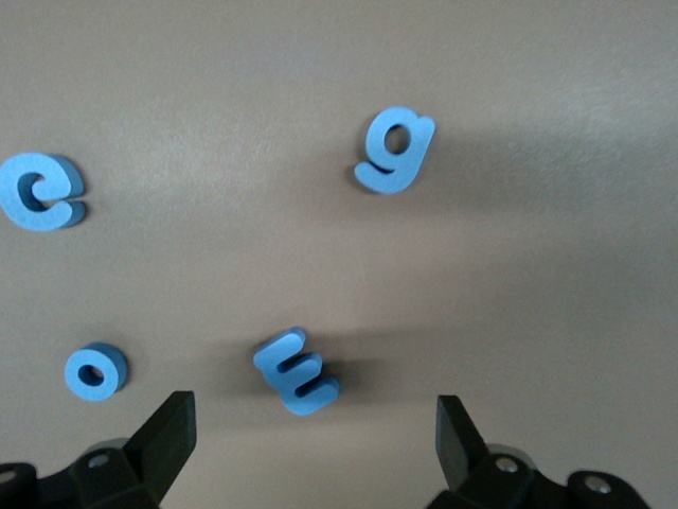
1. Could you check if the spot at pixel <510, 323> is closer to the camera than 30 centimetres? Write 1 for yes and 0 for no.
1
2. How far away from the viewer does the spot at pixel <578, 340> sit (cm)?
17.9 centimetres
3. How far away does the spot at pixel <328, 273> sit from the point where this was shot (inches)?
6.9 inches
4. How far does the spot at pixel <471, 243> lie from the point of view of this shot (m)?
0.172 metres
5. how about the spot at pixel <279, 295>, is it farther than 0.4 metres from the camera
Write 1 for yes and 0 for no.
0
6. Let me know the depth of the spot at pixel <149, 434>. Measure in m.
0.119 metres
